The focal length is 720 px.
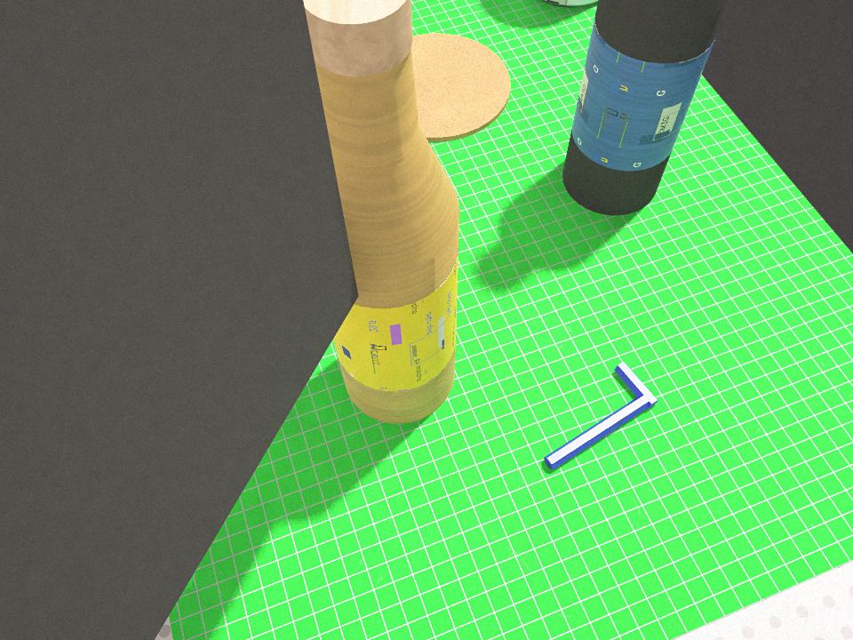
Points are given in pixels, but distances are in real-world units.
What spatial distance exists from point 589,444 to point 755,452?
0.277 ft

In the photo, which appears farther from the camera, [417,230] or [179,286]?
[417,230]

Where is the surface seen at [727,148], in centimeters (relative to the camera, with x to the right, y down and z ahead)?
(19.7, -11.2, 47.1)

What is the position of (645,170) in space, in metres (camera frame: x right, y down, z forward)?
(0.125, -0.086, 0.412)

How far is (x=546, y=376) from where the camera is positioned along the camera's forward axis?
39.0 centimetres

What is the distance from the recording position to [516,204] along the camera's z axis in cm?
45.1

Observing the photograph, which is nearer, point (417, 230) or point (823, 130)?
point (417, 230)

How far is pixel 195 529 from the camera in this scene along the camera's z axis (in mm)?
212

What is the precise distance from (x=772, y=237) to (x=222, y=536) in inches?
13.93

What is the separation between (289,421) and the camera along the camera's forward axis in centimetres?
37.9

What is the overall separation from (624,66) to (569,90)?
15.2 centimetres

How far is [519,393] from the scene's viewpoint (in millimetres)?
385

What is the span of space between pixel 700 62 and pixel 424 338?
0.20 meters

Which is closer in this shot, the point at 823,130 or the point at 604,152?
the point at 604,152

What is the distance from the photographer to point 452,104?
19.36 inches

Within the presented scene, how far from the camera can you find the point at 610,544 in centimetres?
34.4

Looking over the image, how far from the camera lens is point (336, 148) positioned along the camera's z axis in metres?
0.23
